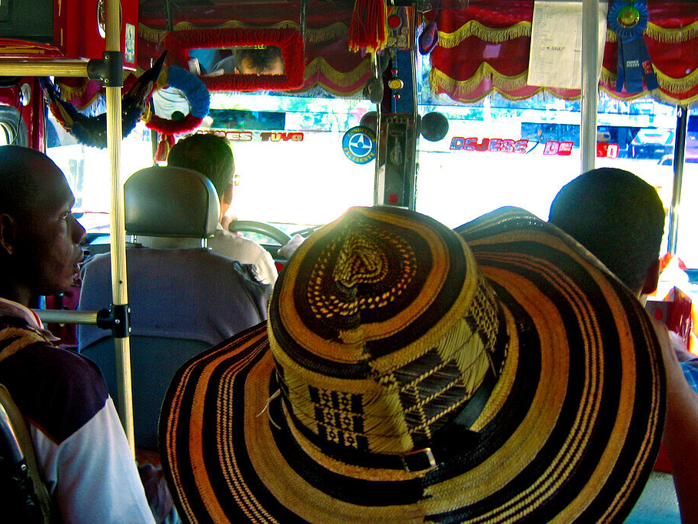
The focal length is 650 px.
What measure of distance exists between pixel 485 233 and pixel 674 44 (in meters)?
3.73

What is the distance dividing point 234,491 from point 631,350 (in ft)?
1.77

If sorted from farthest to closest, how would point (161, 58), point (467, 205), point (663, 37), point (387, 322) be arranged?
point (467, 205)
point (663, 37)
point (161, 58)
point (387, 322)

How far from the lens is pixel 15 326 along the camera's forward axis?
4.39 feet

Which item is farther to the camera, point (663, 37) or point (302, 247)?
point (663, 37)

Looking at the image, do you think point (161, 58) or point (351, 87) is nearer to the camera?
point (161, 58)

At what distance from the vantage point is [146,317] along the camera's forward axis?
2.18 m

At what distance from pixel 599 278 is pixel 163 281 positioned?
5.29 ft

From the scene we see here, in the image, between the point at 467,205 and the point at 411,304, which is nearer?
the point at 411,304

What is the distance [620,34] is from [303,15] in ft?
6.72

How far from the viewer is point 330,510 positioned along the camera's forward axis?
80cm

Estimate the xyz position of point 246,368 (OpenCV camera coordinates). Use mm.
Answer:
(-160, 166, 1009)

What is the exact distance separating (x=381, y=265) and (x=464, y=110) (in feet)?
14.2

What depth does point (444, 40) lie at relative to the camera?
170 inches

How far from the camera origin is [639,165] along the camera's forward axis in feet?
15.7

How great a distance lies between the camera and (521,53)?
428 cm

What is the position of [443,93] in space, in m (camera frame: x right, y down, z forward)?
(0.66, -1.18, 4.57)

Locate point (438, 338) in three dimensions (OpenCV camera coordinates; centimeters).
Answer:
(9, 8, 69)

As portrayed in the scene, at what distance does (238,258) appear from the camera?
3005 millimetres

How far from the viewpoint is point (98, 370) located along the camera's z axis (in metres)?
1.32

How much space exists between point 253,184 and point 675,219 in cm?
318

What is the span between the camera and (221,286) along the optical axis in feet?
7.23

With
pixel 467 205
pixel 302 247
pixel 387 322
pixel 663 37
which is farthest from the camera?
pixel 467 205
